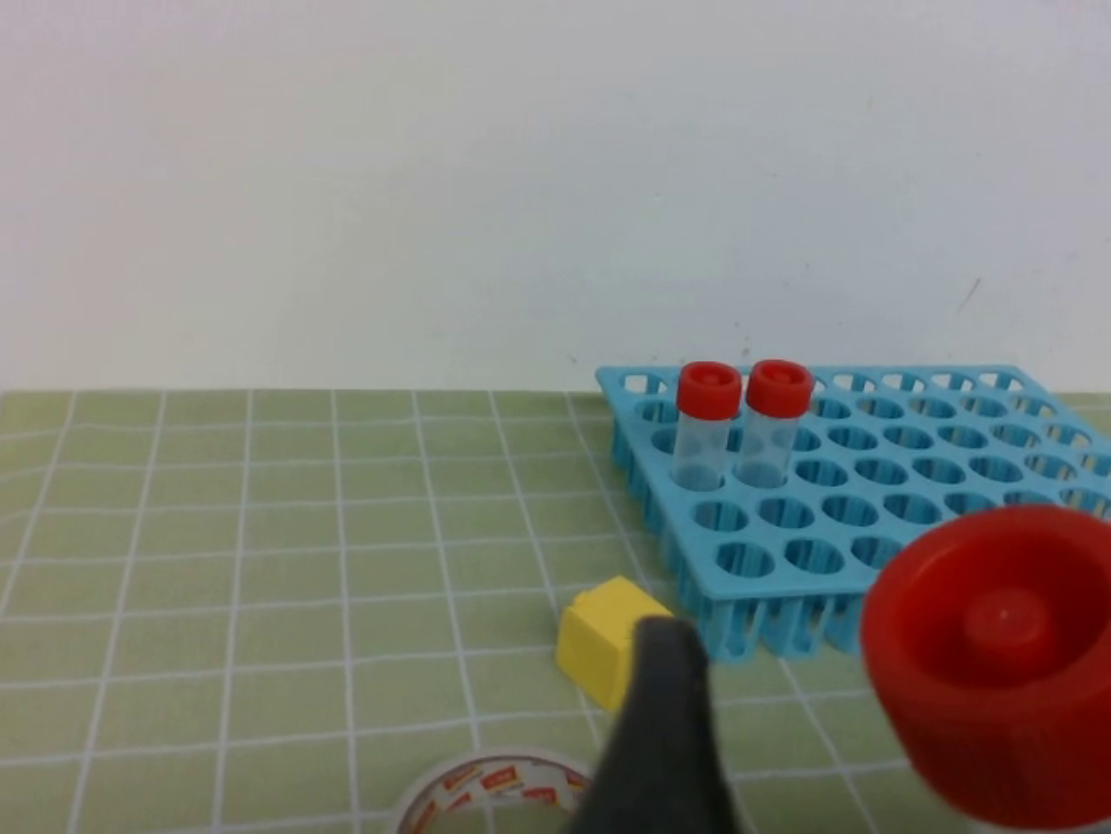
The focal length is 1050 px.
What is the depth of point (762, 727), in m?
0.454
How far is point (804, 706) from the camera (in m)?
0.468
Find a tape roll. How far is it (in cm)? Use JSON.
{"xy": [504, 774], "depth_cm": 40.2}
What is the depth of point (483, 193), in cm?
62.5
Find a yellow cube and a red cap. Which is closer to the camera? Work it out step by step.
Yellow cube: at (596, 624), depth ≈ 44.5 cm
Red cap: at (707, 395), depth ≈ 49.2 cm
Depths: 44.5 < 49.2
Closer: yellow cube
